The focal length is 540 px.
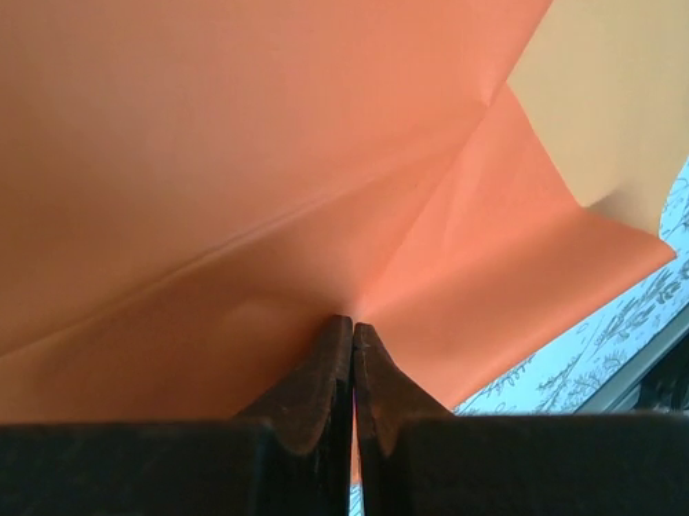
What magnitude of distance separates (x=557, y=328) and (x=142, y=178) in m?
0.155

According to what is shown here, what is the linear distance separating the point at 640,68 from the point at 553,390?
0.527 feet

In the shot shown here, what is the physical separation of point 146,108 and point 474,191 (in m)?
0.100

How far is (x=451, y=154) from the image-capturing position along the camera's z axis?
15.2 cm

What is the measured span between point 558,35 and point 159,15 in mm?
118

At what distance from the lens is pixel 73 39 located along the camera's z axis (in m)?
0.089

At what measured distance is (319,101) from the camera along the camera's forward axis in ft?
0.394

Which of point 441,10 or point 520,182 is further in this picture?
point 520,182

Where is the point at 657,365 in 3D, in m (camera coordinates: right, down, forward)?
(0.217, 0.074, 0.368)

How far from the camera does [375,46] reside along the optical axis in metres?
0.122

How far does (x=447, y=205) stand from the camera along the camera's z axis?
0.159 meters

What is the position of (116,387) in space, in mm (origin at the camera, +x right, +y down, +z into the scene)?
(-51, 29, 120)

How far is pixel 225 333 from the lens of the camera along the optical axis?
0.132 m

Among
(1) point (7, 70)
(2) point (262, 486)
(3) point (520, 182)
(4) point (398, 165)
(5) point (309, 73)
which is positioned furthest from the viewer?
(3) point (520, 182)

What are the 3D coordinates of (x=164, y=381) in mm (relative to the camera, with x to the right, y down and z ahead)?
(-42, 29, 127)

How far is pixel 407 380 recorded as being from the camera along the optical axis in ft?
0.319

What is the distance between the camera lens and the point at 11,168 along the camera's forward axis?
0.091 meters

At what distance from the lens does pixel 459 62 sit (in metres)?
0.139

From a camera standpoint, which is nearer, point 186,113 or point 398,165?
point 186,113

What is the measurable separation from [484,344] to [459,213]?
48 mm

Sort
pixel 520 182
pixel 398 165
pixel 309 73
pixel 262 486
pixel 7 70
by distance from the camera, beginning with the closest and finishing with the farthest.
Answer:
pixel 262 486 → pixel 7 70 → pixel 309 73 → pixel 398 165 → pixel 520 182

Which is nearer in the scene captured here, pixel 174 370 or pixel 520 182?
pixel 174 370

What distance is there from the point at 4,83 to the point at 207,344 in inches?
2.74
